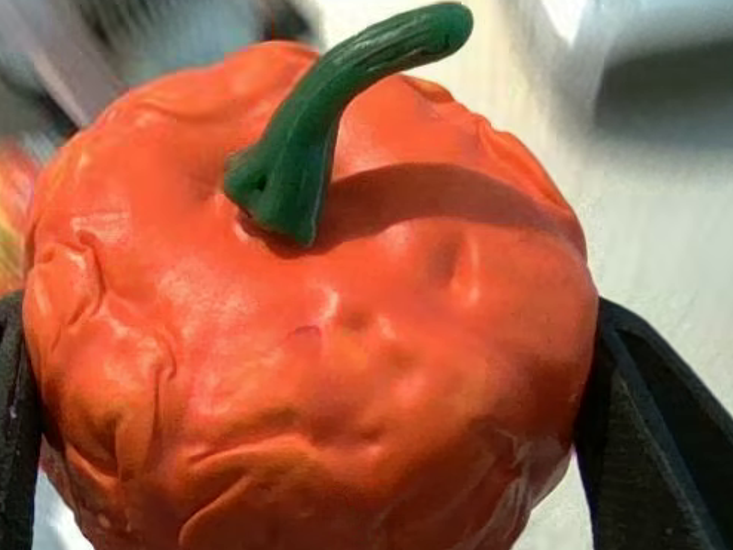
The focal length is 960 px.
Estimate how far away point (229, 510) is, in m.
0.09
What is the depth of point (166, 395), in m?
0.09
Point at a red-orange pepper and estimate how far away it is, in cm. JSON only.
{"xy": [313, 283], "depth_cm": 9.6}
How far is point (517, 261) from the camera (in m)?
0.10
